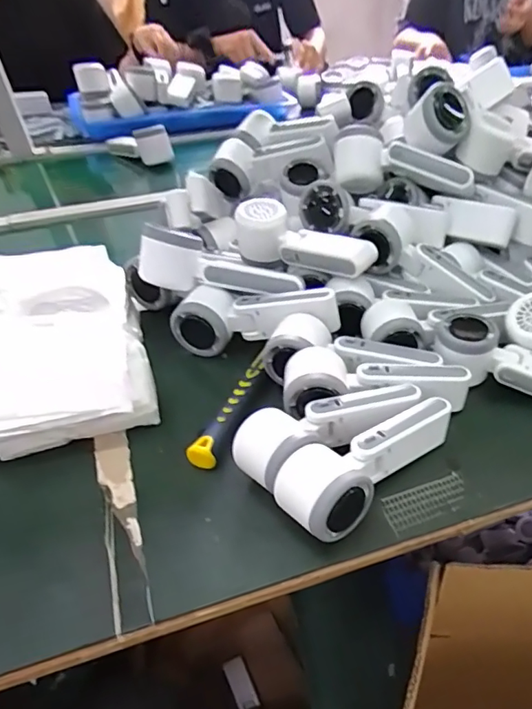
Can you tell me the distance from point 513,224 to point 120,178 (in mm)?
896

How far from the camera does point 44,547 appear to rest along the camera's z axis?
389mm

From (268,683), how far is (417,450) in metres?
0.740

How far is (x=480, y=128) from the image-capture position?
0.607 m

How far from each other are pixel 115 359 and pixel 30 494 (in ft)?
0.456

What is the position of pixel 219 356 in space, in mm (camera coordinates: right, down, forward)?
(-45, 10, 571)

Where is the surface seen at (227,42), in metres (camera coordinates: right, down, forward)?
(-0.070, -0.763, 1.585)

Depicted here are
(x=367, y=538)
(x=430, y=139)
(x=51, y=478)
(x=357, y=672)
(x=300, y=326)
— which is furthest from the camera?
(x=357, y=672)

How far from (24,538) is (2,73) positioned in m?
1.350

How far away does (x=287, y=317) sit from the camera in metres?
0.521

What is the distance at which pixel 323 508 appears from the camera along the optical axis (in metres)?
0.331

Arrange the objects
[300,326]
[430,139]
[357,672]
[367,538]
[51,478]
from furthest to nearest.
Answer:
1. [357,672]
2. [430,139]
3. [300,326]
4. [51,478]
5. [367,538]

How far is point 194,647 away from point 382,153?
34.21 inches

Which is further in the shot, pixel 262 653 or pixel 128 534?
pixel 262 653

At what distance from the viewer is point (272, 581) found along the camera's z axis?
1.106ft

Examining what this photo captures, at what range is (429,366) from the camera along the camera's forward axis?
1.486 ft

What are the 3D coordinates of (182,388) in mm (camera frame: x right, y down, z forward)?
(-82, 43, 550)

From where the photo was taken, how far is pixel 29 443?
0.461 metres

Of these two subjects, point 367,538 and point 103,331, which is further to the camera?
point 103,331

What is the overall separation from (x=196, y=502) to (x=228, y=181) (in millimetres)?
489

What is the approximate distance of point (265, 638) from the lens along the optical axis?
36.82 inches

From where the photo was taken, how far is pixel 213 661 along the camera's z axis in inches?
34.91

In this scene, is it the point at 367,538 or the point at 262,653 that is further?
the point at 262,653
